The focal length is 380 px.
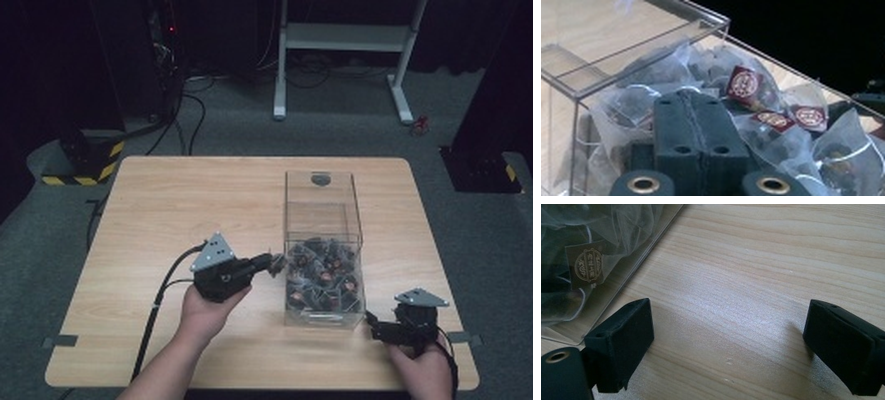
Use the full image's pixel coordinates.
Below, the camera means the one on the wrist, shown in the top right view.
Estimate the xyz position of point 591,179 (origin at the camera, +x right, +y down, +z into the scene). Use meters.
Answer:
(-0.068, 0.045, 0.205)

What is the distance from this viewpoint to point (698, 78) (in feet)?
0.820

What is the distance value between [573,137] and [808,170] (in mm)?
117

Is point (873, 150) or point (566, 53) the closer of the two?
point (873, 150)

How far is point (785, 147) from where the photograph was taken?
0.673ft

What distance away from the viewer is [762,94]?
24.7 centimetres

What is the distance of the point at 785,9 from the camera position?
90.1 cm

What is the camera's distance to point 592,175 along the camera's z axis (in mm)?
203

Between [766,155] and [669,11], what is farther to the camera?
[669,11]

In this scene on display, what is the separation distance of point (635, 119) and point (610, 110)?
0.048ft

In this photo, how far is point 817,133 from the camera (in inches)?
9.87

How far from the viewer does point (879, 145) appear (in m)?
0.244

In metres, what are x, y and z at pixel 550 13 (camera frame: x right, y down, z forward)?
(-0.165, -0.087, 0.370)

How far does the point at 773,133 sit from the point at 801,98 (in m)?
0.070

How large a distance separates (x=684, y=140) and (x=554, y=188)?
16.4 cm

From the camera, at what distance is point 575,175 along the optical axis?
0.671 ft

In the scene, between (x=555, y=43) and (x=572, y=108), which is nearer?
(x=572, y=108)

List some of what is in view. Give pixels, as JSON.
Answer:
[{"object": "clear plastic box", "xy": [564, 80]}]
